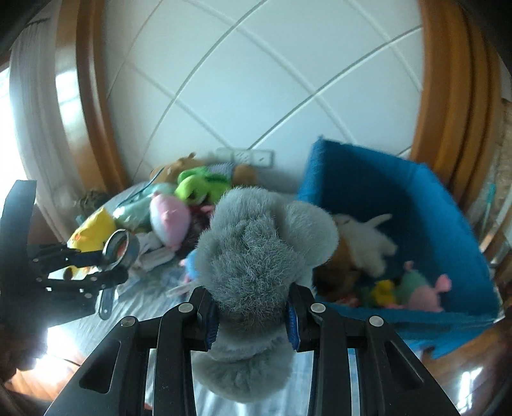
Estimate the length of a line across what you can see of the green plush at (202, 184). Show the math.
Physical size ≈ 12.6 cm
Edges: (194, 204), (209, 171)
Size in the image = sqrt((209 - 194)^2 + (204 - 171)^2) = 36 px
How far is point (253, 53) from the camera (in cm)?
55.2
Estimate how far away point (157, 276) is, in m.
0.538
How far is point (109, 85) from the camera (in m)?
0.682
